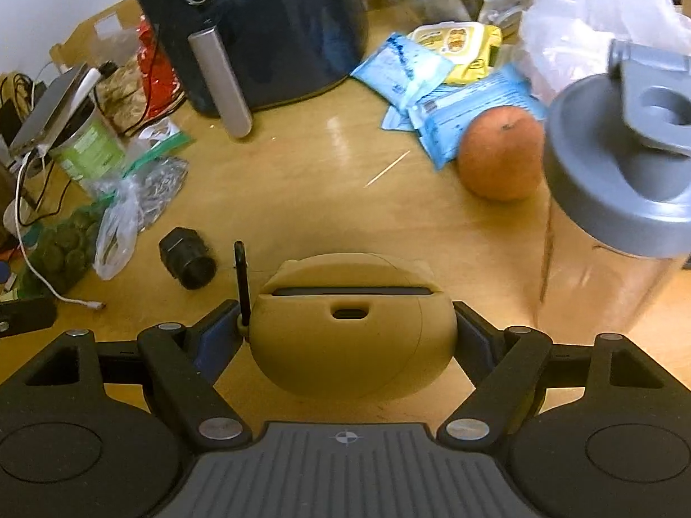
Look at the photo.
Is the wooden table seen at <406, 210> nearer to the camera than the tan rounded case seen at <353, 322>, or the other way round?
the tan rounded case
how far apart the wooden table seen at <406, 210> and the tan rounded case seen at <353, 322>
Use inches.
10.4 in
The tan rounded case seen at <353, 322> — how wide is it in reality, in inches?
2.4 in
